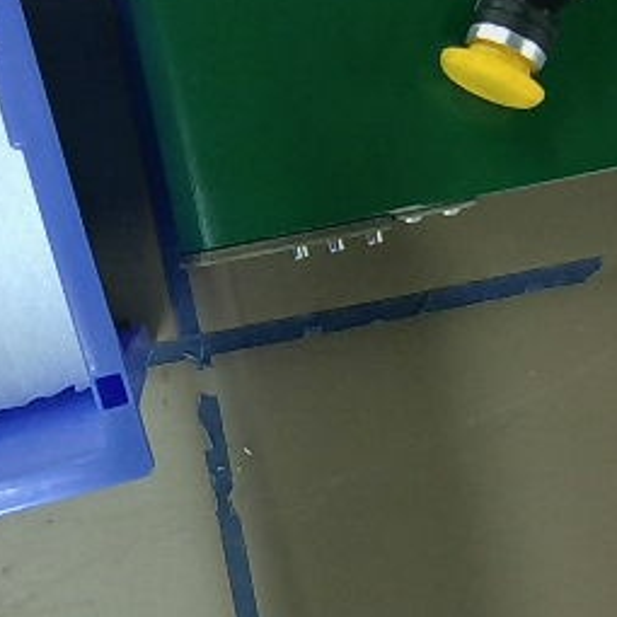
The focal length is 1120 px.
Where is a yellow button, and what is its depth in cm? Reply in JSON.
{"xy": [499, 73], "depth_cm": 38.8}
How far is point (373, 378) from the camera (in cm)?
50.0
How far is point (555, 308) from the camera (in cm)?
50.2
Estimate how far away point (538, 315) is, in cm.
50.1
